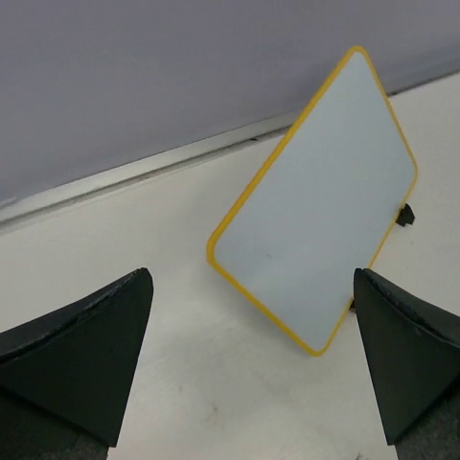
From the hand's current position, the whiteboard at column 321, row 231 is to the right.
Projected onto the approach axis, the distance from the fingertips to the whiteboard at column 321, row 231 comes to 7 inches.
